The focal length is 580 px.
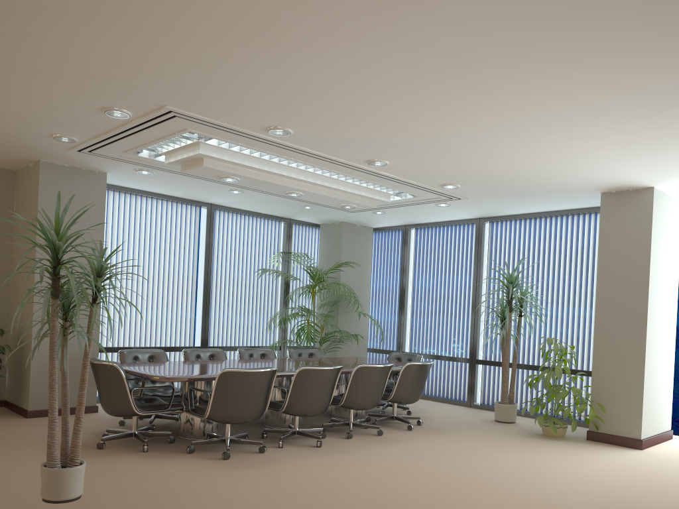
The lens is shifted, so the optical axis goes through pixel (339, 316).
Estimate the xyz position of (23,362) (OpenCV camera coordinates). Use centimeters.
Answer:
(-381, 55, 706)

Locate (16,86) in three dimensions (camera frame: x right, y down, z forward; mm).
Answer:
(-2500, -1781, 4522)

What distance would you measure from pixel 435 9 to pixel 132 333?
6.74m

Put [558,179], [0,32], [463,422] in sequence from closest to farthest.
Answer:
[0,32]
[558,179]
[463,422]

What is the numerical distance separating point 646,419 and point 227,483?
499cm

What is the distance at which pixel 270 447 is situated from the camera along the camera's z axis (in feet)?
19.6

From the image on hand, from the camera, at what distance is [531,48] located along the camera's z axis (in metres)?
3.48

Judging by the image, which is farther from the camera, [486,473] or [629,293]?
[629,293]

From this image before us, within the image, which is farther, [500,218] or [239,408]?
[500,218]

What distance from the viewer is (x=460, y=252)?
9737 millimetres

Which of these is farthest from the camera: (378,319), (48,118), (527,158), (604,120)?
(378,319)

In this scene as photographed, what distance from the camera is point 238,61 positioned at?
386cm

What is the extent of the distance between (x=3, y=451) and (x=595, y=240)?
7.59 m

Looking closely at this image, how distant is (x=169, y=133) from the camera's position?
557cm

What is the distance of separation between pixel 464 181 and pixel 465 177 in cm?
23

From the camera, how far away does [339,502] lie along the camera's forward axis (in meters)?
4.35

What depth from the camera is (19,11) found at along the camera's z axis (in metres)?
3.34

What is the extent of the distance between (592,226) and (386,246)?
377 cm

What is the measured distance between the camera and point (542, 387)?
28.5 feet

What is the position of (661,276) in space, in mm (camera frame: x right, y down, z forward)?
(3874, -489, 7036)

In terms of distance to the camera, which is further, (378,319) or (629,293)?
(378,319)

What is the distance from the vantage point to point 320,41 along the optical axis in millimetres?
3525

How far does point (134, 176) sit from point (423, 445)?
4925 mm
